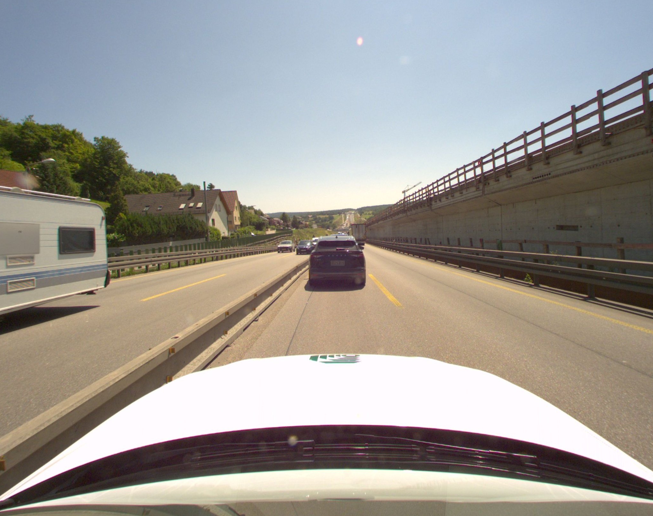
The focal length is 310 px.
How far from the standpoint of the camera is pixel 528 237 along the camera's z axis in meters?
15.5

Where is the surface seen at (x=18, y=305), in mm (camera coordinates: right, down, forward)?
(-5452, 822, 5631)

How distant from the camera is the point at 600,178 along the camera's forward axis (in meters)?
10.5

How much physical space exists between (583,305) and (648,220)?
592 cm

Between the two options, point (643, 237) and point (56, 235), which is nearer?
point (56, 235)

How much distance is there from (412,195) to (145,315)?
30.9m

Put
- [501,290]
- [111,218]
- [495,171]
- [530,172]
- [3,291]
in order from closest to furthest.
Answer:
[3,291], [111,218], [501,290], [530,172], [495,171]

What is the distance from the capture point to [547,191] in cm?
1338

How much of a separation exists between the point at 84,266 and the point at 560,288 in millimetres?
12335

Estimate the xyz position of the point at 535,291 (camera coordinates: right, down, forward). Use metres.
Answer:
(5.56, 0.86, 8.24)

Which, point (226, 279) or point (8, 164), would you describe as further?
point (8, 164)

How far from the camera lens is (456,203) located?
21937 millimetres

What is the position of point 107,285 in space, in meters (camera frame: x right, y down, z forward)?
(-5.36, 0.66, 7.73)

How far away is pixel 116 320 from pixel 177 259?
42.5 feet

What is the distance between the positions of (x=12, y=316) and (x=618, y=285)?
11.4m

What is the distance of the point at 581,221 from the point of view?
12.2 metres

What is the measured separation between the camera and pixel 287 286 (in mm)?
9560

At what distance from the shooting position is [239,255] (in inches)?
1168

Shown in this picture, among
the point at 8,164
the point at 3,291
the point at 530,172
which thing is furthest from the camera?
the point at 8,164

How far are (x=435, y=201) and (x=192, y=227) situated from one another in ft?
94.4

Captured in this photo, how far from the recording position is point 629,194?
10.0 metres

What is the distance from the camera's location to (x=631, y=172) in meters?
9.46

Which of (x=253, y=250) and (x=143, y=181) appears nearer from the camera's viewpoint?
(x=253, y=250)
